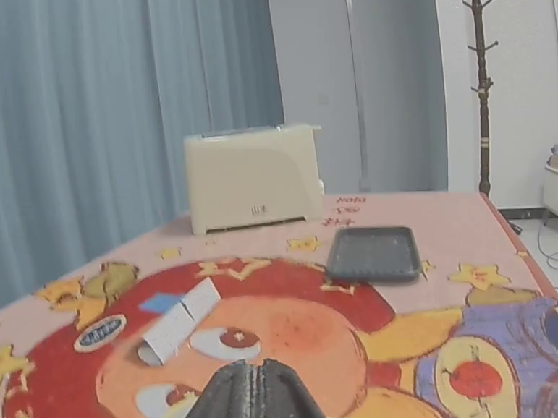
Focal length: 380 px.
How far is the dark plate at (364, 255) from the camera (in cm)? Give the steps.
Physical span ≈ 11.1 cm
Opposite edges: (328, 255), (419, 255)
Span in pixels = 419 - 328 = 91 px
Distance = focal length · physical span / span in pixels = 380 · 11.1 / 91 = 46.4 cm
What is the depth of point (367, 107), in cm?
273.7
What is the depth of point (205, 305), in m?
0.366
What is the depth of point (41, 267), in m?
1.013
